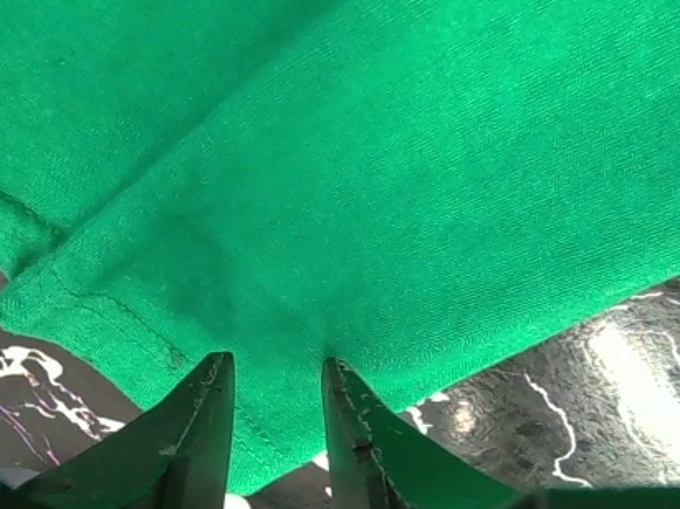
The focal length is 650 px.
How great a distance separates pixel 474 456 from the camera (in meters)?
0.185

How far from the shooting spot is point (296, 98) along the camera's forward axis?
11.8cm

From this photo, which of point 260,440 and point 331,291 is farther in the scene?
point 260,440

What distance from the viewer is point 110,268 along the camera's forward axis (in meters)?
0.141

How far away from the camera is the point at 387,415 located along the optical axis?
0.105 m

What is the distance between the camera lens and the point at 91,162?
0.130m

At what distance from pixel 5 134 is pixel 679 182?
0.127 metres

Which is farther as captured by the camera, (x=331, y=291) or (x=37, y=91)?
(x=331, y=291)

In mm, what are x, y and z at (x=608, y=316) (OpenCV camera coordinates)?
(61, 14, 152)

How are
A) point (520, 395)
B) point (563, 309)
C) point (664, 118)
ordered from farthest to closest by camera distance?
point (520, 395) → point (563, 309) → point (664, 118)

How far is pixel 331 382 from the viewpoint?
0.405 feet

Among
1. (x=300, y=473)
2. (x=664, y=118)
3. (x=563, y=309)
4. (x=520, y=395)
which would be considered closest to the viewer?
(x=664, y=118)

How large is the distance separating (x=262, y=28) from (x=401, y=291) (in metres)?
0.063

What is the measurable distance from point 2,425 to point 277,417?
0.097 metres

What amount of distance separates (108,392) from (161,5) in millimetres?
116

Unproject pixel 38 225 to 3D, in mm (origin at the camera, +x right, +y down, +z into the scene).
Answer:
(-66, -6, 136)

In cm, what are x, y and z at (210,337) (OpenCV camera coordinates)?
(-3.2, 2.0, 15.5)

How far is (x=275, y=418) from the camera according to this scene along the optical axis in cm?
16.8

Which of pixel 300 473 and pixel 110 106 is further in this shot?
pixel 300 473

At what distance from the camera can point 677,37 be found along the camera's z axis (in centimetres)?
11.0

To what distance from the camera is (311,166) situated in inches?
5.05

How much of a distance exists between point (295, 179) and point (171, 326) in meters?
0.051
